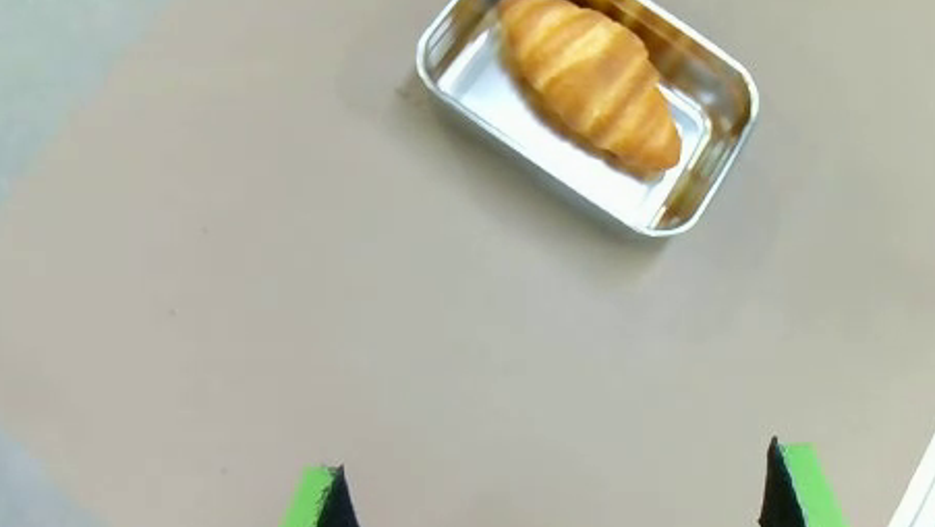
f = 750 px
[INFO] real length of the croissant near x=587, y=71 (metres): 0.14
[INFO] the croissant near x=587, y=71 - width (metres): 0.07
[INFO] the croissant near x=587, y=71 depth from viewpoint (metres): 0.44
